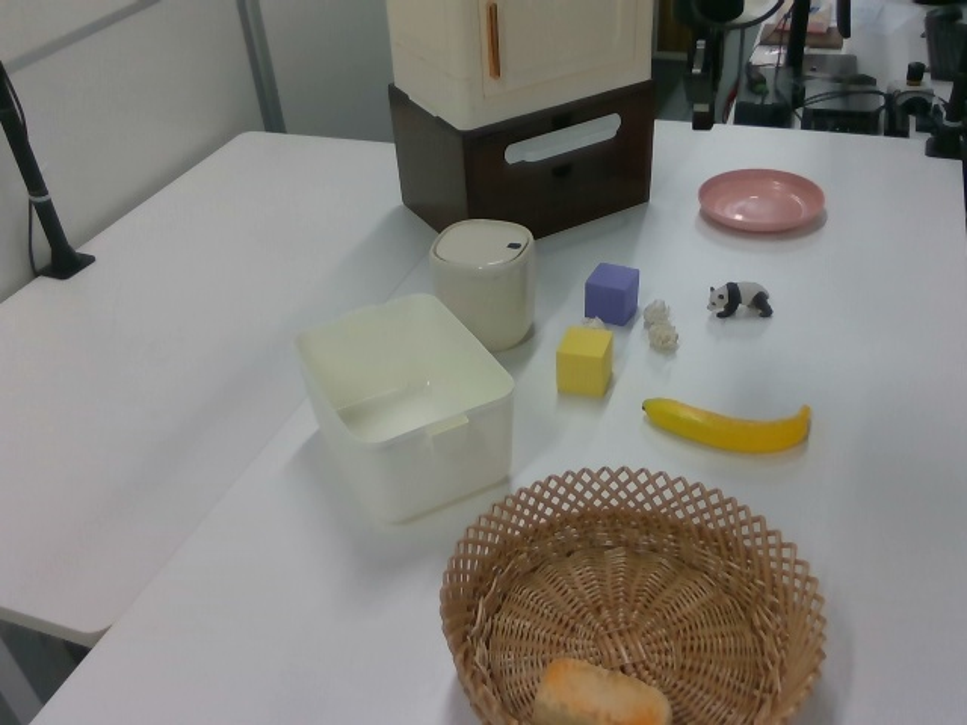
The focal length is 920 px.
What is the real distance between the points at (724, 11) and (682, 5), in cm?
4.3
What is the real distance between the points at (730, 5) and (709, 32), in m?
0.03
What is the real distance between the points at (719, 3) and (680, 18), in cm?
4.3
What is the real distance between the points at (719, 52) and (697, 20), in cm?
4.9
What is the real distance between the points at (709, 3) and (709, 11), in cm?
0.8
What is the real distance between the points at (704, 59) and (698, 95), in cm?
4.0
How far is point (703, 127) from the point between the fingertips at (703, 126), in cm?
0.8
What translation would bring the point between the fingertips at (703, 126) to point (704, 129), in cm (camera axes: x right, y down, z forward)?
0.0, 0.5, -0.6
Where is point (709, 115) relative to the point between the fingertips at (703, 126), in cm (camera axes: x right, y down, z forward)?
0.2, -0.7, -1.8
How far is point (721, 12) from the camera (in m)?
0.93
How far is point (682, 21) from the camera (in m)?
0.95
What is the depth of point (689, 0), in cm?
93.5
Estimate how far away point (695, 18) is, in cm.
94.2
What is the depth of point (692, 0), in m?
0.93
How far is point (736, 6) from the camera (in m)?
0.94
